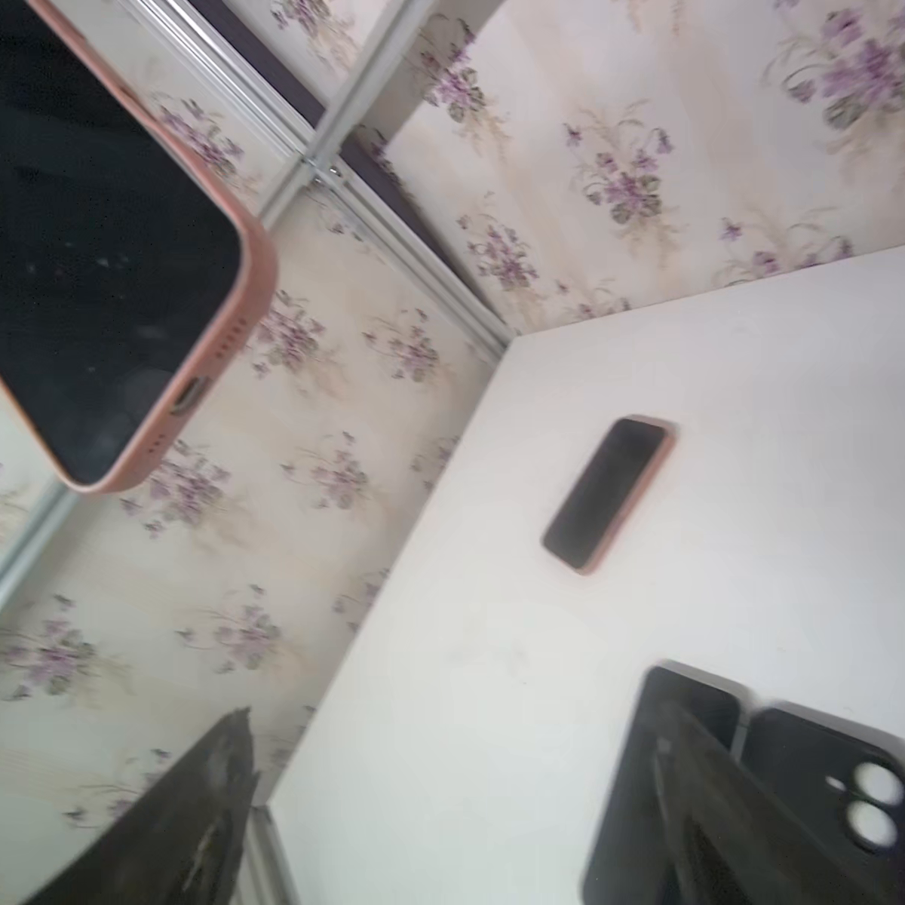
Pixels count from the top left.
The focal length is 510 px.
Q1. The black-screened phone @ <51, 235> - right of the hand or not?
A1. No.

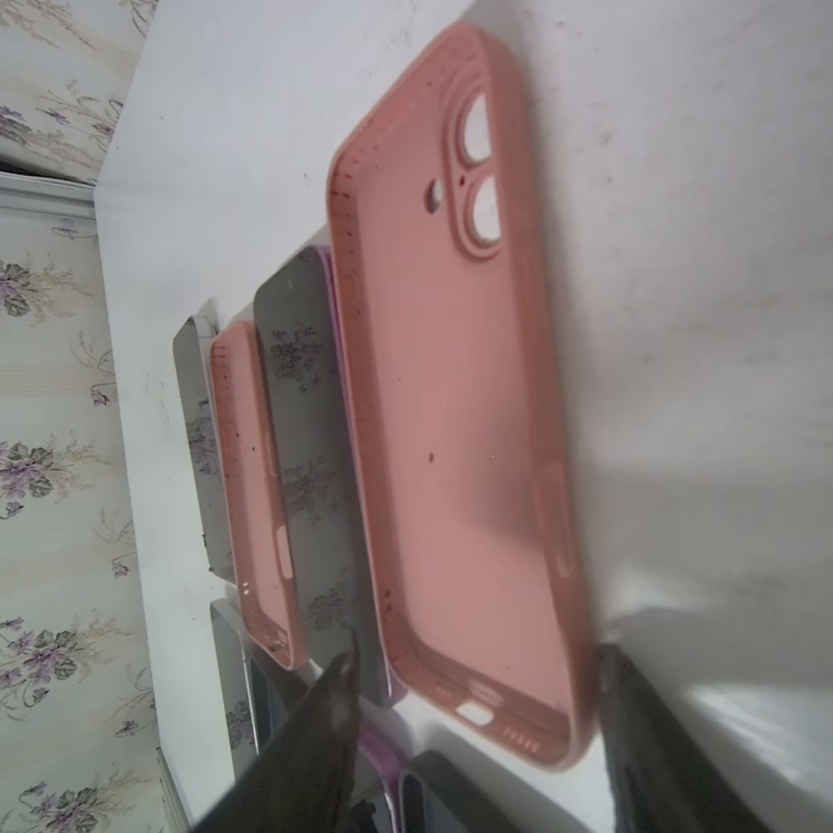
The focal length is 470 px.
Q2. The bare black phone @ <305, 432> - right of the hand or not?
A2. No.

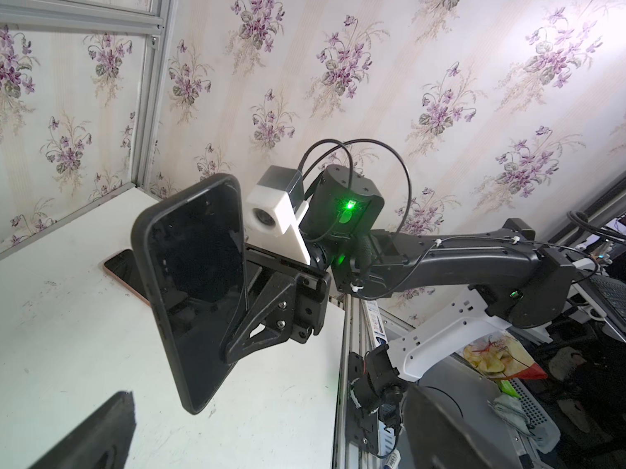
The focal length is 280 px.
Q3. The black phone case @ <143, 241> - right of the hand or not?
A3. No.

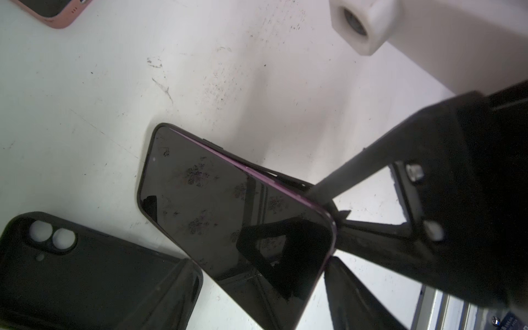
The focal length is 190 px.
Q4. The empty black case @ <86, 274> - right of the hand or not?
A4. No.

